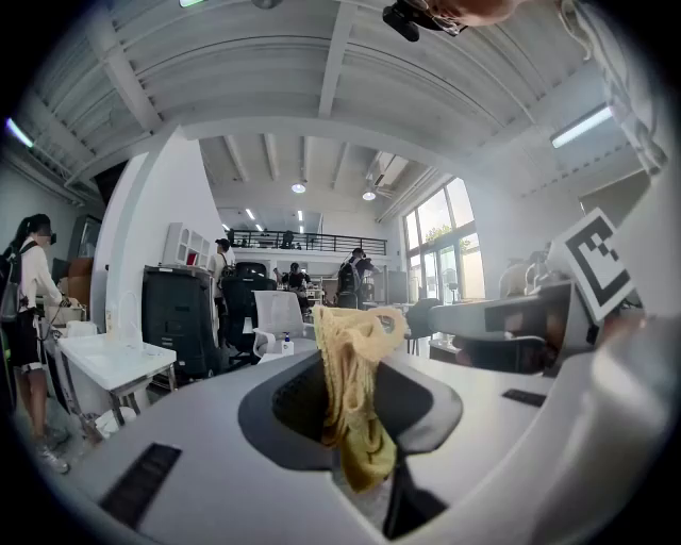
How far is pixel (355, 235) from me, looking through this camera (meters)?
7.15

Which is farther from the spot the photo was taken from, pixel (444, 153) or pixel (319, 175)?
pixel (319, 175)

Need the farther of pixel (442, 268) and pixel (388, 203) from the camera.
pixel (388, 203)

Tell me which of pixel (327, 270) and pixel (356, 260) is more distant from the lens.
pixel (327, 270)

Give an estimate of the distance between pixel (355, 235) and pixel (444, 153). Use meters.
5.78

